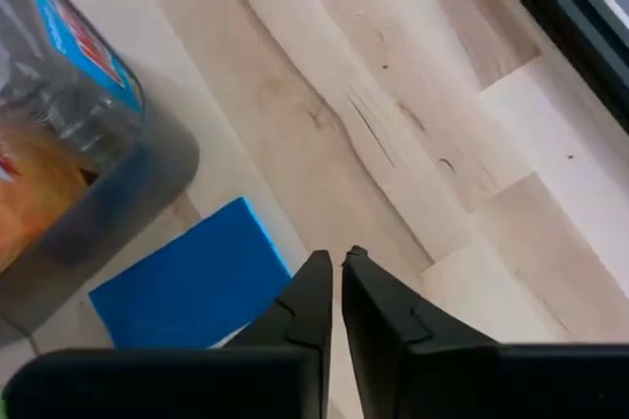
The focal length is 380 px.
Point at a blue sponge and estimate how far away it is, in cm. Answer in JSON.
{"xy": [210, 281], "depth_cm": 21.7}
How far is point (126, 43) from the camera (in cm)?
25.3
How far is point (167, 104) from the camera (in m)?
0.245
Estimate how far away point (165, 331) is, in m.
0.217
